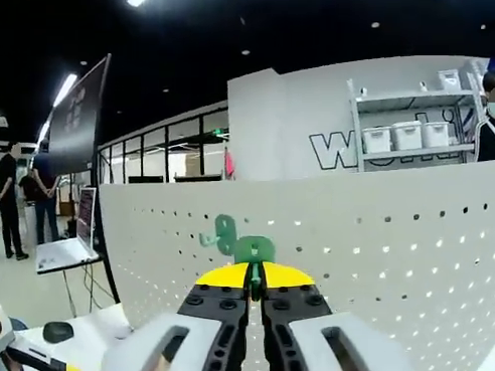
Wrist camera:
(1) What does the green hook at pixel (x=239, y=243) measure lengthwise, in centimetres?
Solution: close to 2.4 centimetres
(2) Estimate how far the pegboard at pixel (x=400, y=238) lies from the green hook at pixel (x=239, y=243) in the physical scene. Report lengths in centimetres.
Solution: roughly 13.1 centimetres
